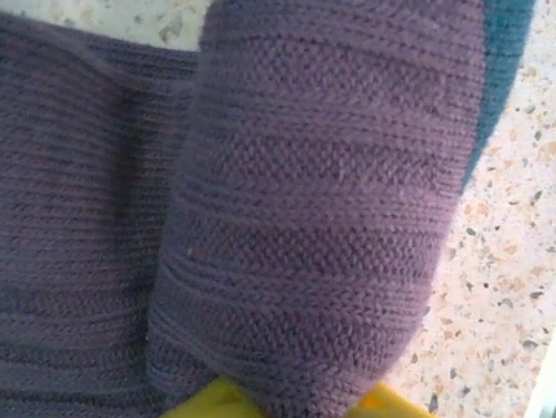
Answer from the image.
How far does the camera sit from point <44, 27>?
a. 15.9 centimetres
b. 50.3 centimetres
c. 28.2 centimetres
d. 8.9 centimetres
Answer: d
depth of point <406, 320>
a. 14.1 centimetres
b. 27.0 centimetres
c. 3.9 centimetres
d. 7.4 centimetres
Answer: d
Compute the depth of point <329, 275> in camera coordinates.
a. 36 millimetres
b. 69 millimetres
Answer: b
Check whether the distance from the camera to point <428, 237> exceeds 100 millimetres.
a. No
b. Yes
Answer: a
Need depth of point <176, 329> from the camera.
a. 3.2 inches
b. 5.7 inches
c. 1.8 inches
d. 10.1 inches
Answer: a
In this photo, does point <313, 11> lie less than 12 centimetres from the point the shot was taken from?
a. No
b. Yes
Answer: b
